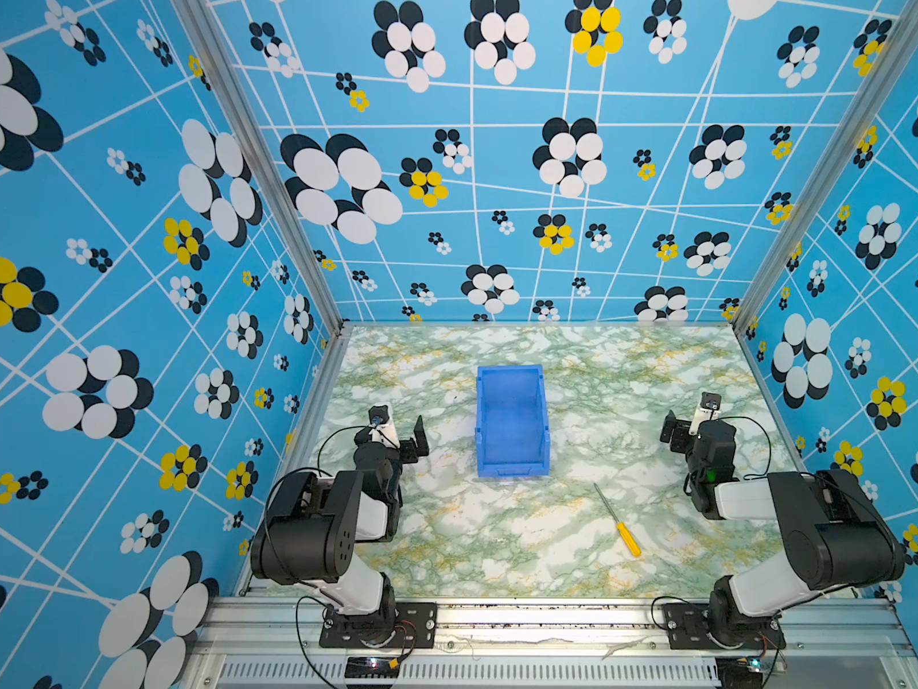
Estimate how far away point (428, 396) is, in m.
1.072
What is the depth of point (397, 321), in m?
1.255
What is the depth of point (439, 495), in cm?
90.7
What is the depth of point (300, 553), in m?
0.453
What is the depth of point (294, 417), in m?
1.065
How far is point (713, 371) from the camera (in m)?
1.119
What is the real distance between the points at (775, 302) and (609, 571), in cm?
81.0
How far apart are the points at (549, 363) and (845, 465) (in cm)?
68.1
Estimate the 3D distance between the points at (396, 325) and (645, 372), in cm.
71.3
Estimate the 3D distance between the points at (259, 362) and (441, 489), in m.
0.486
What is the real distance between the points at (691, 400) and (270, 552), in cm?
93.6
